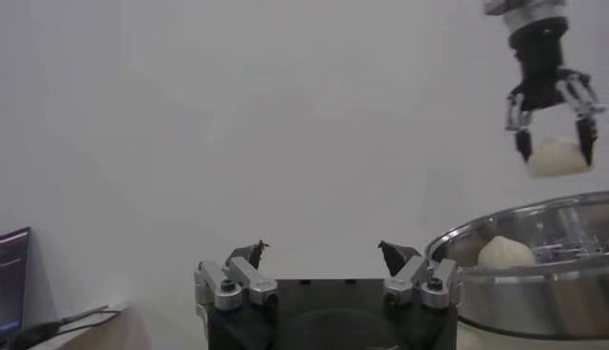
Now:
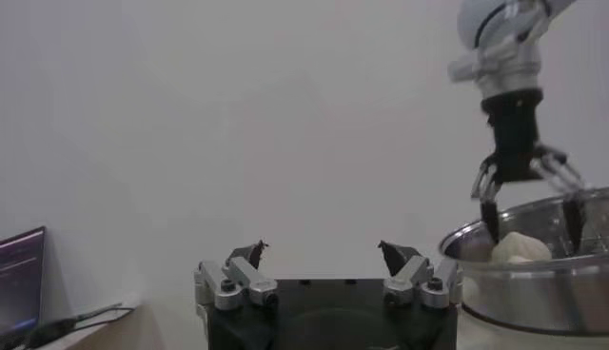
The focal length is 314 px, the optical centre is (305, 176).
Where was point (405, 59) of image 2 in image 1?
[396, 64]
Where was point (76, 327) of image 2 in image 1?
[60, 331]
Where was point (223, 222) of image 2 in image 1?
[212, 224]
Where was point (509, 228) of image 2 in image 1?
[495, 232]
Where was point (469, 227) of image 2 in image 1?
[456, 231]
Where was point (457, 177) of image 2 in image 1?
[446, 181]
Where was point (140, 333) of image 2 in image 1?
[127, 336]
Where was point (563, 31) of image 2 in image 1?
hidden
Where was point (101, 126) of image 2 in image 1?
[89, 127]
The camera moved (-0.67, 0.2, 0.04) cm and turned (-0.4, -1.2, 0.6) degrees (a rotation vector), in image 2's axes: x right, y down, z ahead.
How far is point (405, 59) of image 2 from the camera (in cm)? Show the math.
Same point in image 1: (396, 64)
Lens distortion: small
With the camera's turn undone = (396, 64) rotated by (0.4, 1.2, -0.6) degrees = (402, 60)
Disparity in x = 402 - 405 = -3 px, too small to triangulate
Depth ≈ 69.5 cm
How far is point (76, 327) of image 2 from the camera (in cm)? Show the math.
Same point in image 1: (60, 331)
Lens distortion: small
With the camera's turn undone = (60, 331) rotated by (0.4, 1.2, -0.6) degrees = (73, 328)
Disparity in x = 73 - 76 = -3 px, too small to triangulate
Depth ≈ 63.4 cm
